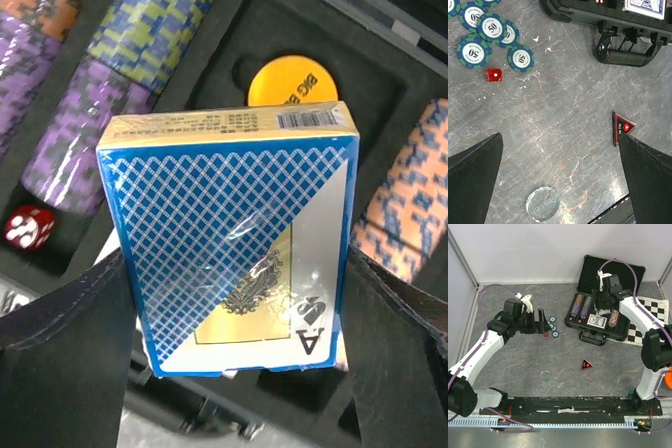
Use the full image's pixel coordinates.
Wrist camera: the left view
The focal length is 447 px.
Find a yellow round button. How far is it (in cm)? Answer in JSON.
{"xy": [290, 79], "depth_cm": 22.7}
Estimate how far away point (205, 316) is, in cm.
13.3
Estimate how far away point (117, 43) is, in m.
0.195
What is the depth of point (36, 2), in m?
0.194
